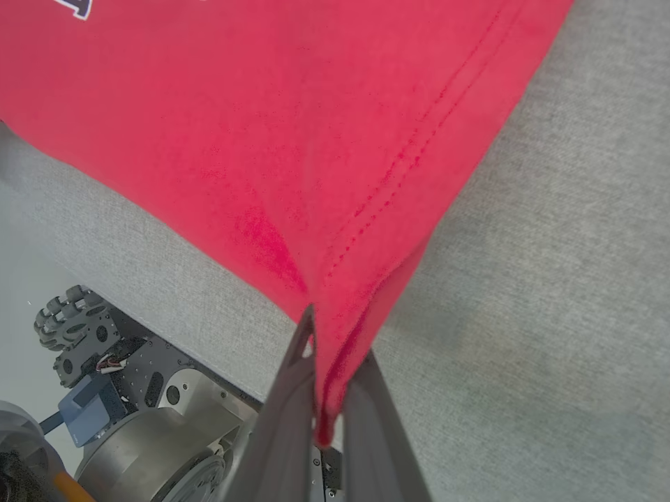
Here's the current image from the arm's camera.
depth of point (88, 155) Estimated at 17.1 centimeters.
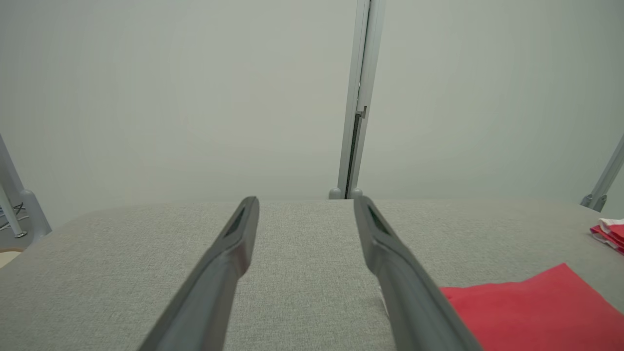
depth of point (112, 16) Estimated at 52.2 centimeters.
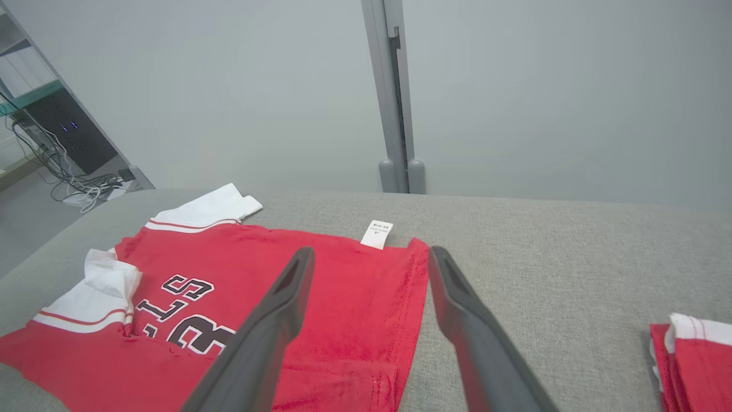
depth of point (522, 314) Estimated at 21.6 centimeters.
